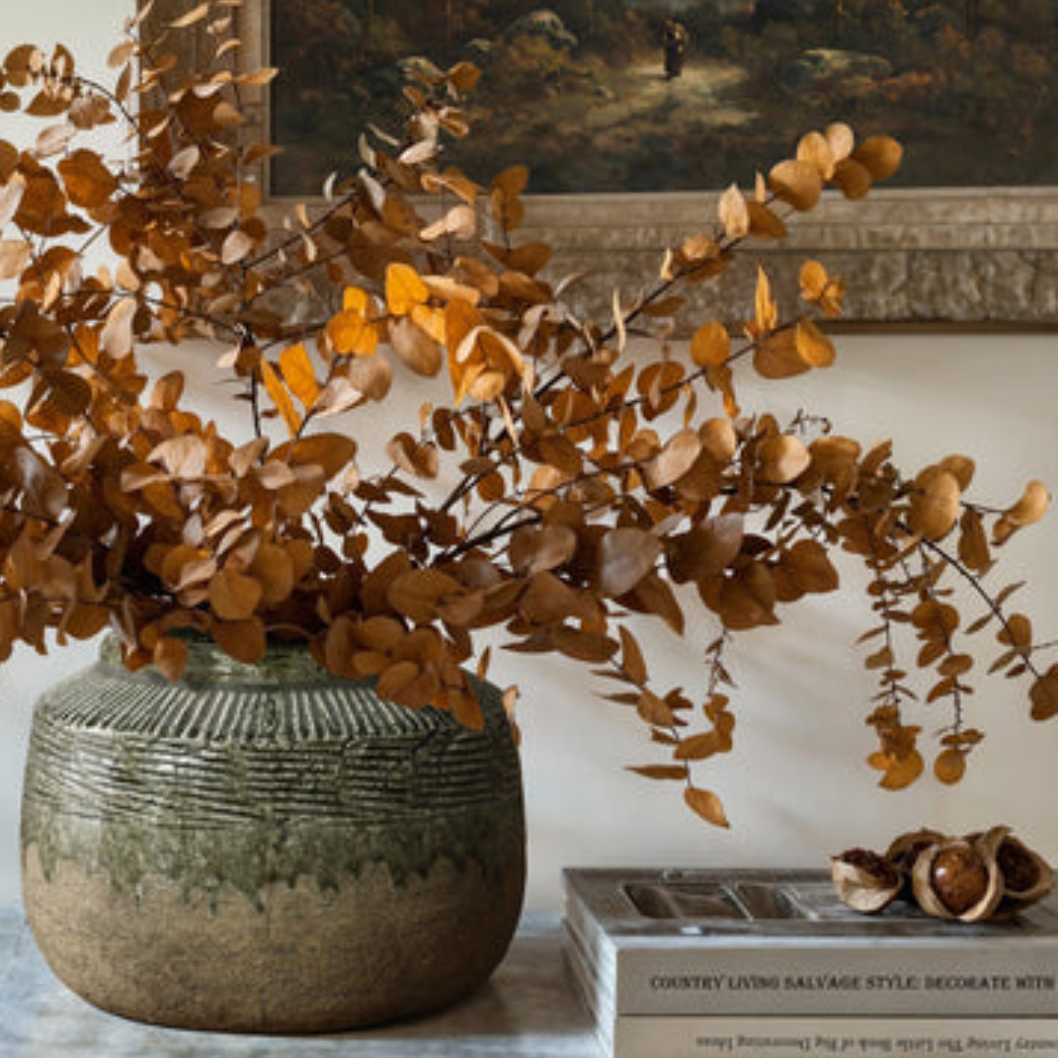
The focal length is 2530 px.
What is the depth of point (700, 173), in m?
1.691
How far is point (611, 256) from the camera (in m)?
1.679
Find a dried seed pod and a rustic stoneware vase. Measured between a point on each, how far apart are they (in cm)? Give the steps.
Dried seed pod: pixel (958, 881), depth ≈ 138.4 cm
Rustic stoneware vase: pixel (265, 843), depth ≈ 133.6 cm
Difference across the image ≈ 37.8 cm
Depth difference = 138.4 - 133.6 = 4.8 cm
Distance = √(difference across the image² + depth difference²) = √(37.8² + 4.8²) = 38.1 cm
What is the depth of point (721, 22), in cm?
168.4
